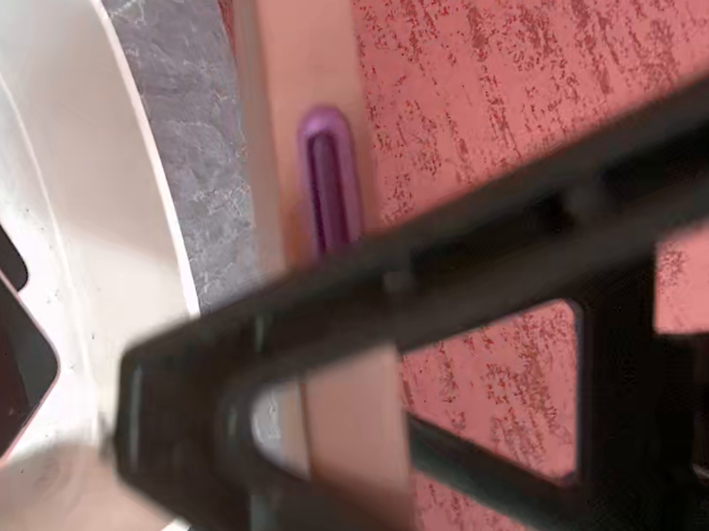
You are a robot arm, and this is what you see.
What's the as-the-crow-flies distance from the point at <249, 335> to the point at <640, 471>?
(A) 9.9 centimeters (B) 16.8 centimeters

A

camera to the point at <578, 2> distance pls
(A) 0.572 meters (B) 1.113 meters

A

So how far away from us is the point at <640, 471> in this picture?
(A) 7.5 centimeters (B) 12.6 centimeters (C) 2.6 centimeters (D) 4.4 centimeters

B

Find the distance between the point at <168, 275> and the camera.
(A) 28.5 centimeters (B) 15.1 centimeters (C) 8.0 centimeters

A

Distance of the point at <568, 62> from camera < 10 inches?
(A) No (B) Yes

A

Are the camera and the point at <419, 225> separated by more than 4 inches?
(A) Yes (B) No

B

